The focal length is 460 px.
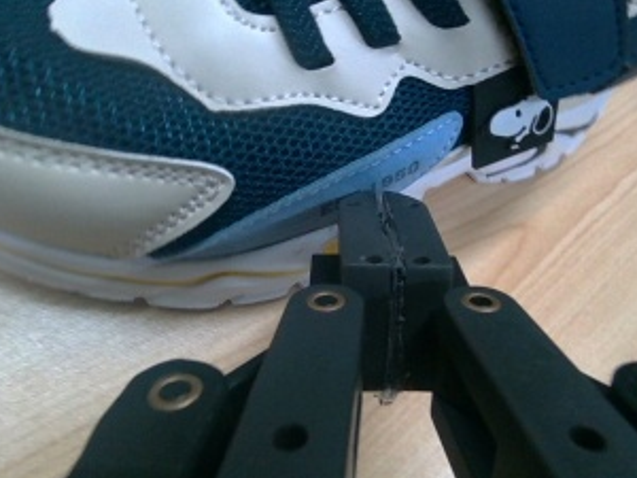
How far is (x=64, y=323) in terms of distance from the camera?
0.358 ft

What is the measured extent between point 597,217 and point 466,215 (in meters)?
0.07

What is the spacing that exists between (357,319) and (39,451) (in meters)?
0.08

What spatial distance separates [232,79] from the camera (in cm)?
9.0

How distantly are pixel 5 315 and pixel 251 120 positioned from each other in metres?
0.07

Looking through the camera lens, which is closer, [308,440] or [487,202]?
[308,440]

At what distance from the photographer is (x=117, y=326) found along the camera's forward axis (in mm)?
112

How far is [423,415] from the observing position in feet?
0.42

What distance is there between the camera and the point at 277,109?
9.3cm

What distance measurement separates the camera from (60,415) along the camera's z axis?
0.10 meters

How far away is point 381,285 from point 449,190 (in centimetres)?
9.0

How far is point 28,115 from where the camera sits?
0.08 metres

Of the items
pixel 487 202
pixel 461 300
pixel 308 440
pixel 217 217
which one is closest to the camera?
pixel 308 440

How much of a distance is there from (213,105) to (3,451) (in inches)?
3.23

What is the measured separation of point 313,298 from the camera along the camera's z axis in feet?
0.25

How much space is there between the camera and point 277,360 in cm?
6.3

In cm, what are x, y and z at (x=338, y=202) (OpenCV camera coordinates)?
(0.4, -0.8, 9.8)

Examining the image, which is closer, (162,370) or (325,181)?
(162,370)

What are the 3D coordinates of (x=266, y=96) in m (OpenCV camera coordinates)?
(-0.010, -0.028, 0.092)

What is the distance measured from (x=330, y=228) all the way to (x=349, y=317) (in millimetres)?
45

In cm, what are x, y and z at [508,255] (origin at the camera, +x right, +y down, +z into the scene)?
(6.7, 0.6, 15.8)

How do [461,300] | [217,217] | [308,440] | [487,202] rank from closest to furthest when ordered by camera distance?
[308,440] < [461,300] < [217,217] < [487,202]

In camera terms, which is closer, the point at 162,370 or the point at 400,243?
the point at 162,370
